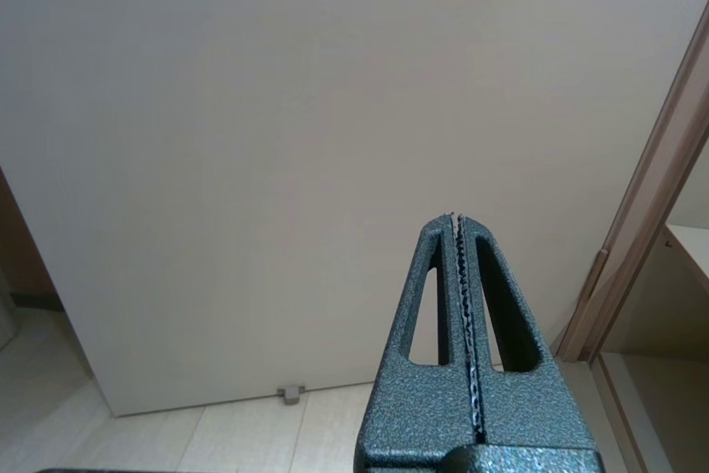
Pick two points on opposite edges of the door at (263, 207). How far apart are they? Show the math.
Real span ≈ 88.7 cm
Endpoints: (19, 207), (617, 207)
Span in pixels = 617 − 19 = 598 px
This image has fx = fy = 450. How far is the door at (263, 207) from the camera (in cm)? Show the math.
Distance from the camera = focal length × real span ÷ span in pixels = 450 × 88.7 ÷ 598 = 66.7 cm
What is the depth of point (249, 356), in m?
0.82
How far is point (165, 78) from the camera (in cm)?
52.5
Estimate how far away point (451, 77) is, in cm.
58.8
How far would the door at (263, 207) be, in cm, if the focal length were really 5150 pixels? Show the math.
Distance from the camera = focal length × real span ÷ span in pixels = 5150 × 88.7 ÷ 598 = 763.9 cm
